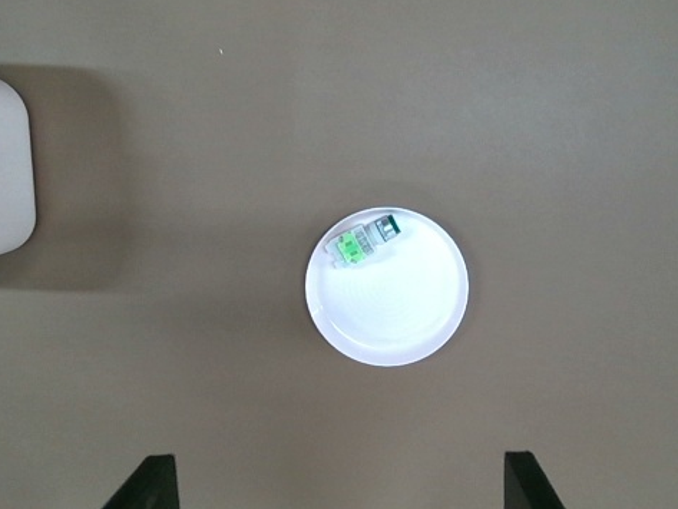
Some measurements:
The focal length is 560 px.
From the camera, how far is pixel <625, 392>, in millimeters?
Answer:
The camera is 633 mm from pixel <625, 392>.
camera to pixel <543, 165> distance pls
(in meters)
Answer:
Somewhere near 0.601 m.
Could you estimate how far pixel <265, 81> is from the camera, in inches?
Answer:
Close to 24.5 in.
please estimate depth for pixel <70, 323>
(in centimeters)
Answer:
Depth: 69.8 cm.
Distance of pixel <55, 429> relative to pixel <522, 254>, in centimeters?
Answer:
Roughly 62.2 cm.
